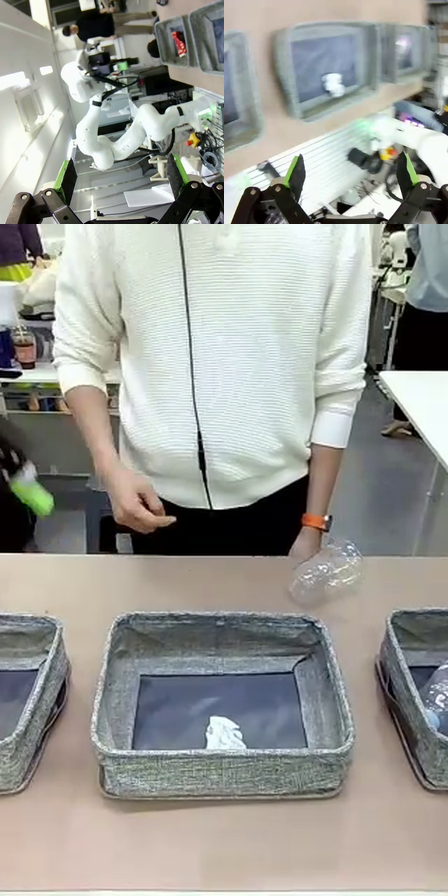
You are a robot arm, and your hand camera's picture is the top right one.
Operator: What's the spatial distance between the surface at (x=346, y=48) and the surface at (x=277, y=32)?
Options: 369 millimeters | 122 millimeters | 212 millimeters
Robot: 212 millimeters
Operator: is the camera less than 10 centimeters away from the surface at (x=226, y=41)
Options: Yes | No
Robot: No
